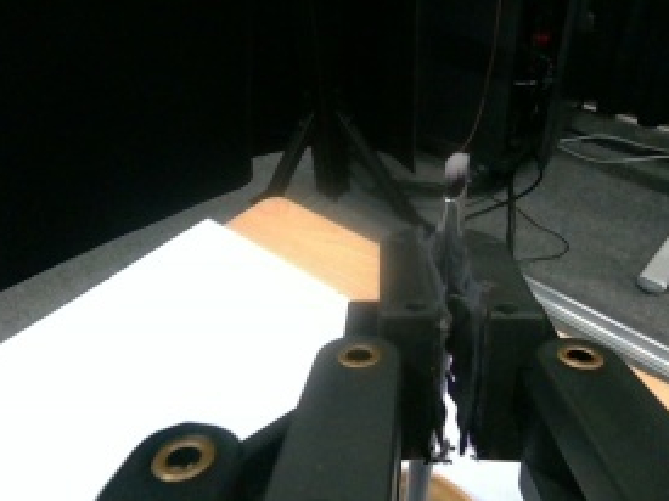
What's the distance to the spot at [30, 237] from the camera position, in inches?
about 44.2 inches
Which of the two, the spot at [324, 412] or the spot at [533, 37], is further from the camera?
the spot at [533, 37]
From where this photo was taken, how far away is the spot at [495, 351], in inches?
about 3.0 inches
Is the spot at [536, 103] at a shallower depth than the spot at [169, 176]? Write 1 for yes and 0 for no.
0
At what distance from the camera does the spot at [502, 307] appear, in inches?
about 3.1 inches
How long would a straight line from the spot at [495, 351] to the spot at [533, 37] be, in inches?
about 65.1 inches
